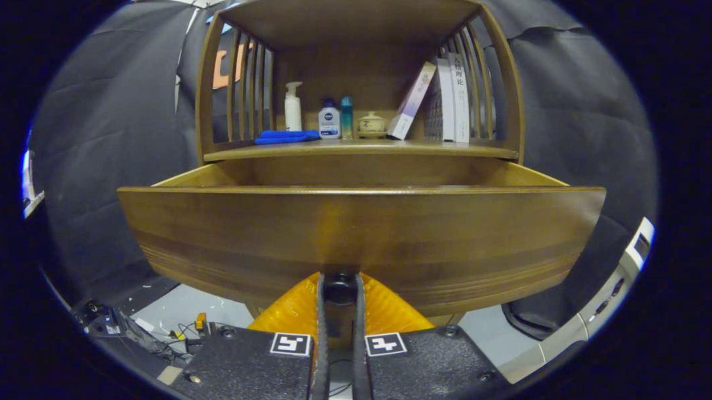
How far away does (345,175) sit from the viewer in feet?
1.292

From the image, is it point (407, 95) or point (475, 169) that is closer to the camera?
point (475, 169)

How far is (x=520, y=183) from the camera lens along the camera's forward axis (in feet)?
0.769

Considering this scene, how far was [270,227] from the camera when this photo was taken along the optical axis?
13.0 centimetres

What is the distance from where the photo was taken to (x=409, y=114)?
0.427 metres

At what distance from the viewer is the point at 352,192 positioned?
0.119m

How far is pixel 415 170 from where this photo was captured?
38.1cm

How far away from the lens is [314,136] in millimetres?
535

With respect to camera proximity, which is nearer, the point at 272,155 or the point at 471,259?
the point at 471,259

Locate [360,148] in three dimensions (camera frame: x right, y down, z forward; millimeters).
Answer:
(7, -78, 277)

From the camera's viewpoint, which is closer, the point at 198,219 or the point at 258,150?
the point at 198,219

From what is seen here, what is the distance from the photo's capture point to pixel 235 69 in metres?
0.328

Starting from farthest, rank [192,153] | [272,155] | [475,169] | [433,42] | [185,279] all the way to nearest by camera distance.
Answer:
1. [192,153]
2. [433,42]
3. [475,169]
4. [272,155]
5. [185,279]

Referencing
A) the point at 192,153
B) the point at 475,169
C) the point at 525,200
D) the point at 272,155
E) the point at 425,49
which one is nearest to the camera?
the point at 525,200

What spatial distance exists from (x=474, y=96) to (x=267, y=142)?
49.0 centimetres

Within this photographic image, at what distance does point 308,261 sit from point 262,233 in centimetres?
3.8

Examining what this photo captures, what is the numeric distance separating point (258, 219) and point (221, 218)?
0.104 feet

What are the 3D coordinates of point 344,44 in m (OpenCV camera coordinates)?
(-0.027, -0.534, 0.474)

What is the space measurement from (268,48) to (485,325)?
1.053 m

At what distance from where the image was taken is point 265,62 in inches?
18.98

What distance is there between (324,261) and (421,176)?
30.1 centimetres

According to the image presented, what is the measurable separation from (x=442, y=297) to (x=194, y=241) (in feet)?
0.703

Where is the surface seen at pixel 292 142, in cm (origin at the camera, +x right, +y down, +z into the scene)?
(-14.6, -15.2, 46.1)
